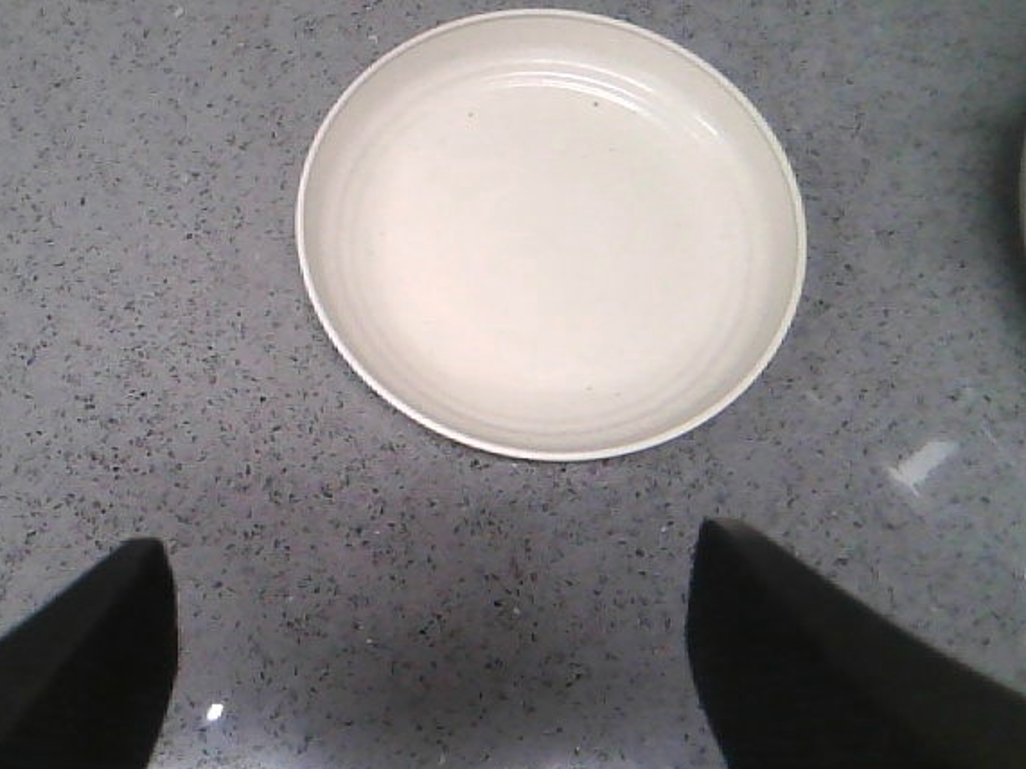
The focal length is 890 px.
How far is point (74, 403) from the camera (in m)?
0.346
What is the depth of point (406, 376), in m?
0.334
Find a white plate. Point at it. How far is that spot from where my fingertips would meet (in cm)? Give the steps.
Where the fingertips would meet: at (431, 589), depth: about 12.0 cm
White plate: at (552, 230), depth: about 36.4 cm
Forward = object depth - fingertip depth = 36.4 - 12.0 = 24.4 cm
Right of the fingertips: about 5.0 cm
Down from the fingertips: about -8.5 cm
Straight-line distance = sqrt(forward^2 + right^2 + down^2) = sqrt(24.4^2 + 5.0^2 + (-8.5)^2) = 26.3 cm
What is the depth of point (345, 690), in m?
0.309
